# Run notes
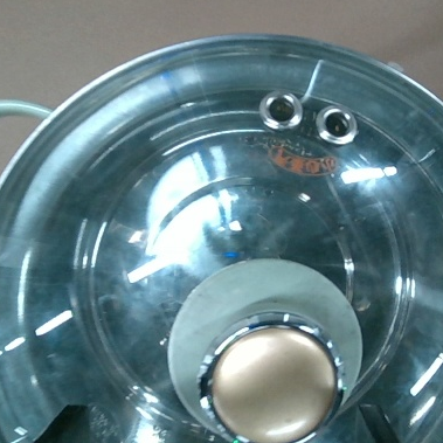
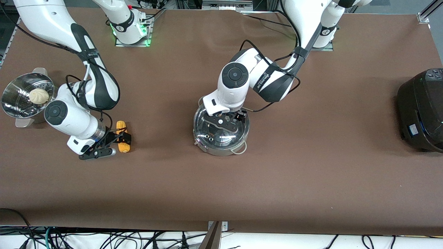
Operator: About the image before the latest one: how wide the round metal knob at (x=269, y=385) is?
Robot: 1.5 inches
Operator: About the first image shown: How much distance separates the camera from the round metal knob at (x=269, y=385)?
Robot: 5.3 inches
